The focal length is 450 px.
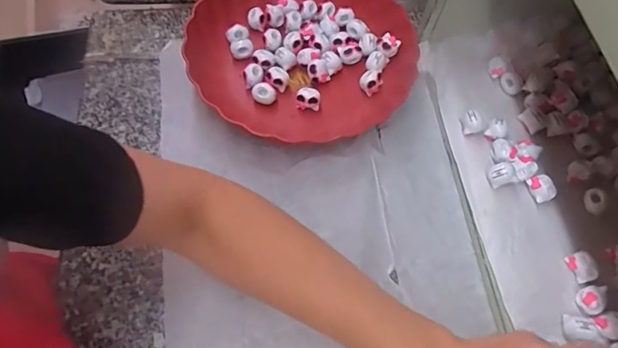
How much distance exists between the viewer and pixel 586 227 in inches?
17.38

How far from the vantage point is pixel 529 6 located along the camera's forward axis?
1.551 ft

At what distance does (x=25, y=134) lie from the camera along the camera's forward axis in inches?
9.81

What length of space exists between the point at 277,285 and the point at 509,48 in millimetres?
368

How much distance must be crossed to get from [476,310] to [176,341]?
10.39 inches

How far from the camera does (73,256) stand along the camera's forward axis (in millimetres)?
412

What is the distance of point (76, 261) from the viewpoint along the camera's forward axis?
411 mm

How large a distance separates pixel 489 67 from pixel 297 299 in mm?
343

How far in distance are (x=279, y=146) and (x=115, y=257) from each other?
0.614 ft

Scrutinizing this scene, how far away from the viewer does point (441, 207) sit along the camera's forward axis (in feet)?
1.508

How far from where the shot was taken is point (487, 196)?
444 millimetres

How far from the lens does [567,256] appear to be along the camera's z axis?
421mm

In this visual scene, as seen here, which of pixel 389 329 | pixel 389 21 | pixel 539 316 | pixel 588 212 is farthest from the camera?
pixel 389 21

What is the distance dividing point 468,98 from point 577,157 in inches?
4.91

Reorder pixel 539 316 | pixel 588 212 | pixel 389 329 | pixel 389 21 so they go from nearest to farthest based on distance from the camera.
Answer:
1. pixel 389 329
2. pixel 539 316
3. pixel 588 212
4. pixel 389 21

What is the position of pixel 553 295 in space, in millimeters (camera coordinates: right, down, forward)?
(215, 106, 403)

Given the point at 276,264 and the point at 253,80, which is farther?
the point at 253,80

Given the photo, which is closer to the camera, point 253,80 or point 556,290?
point 556,290

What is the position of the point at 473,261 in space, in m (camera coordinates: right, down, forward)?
(0.157, 0.083, 0.436)

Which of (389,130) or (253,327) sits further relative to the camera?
(389,130)

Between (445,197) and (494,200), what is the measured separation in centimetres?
4.7

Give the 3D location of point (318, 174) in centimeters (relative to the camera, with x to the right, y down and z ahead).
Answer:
(1.0, -0.1, 46.0)

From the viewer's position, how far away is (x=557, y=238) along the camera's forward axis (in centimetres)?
43.0
